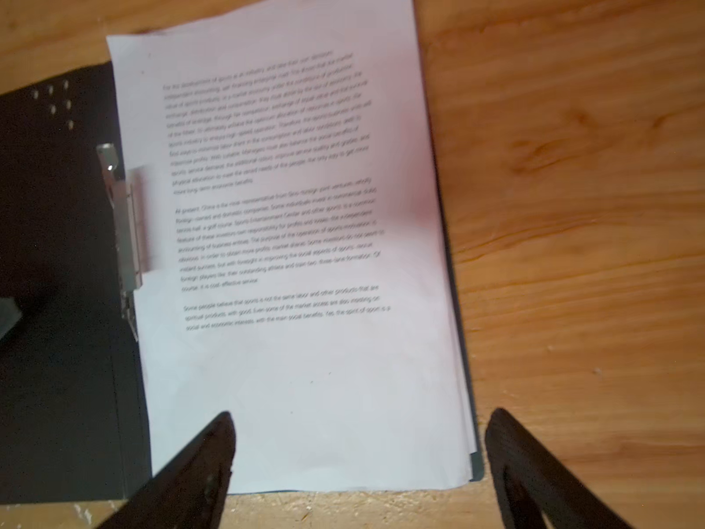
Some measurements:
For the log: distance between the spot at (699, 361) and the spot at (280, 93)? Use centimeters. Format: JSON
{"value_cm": 29.4}
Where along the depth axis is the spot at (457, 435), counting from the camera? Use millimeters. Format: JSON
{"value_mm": 181}
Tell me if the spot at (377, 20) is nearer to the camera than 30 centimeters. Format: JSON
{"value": true}
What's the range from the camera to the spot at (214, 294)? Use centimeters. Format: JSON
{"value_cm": 21.1}
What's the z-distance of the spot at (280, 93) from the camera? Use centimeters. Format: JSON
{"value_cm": 20.2}
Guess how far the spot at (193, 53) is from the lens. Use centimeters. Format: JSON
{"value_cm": 21.2}
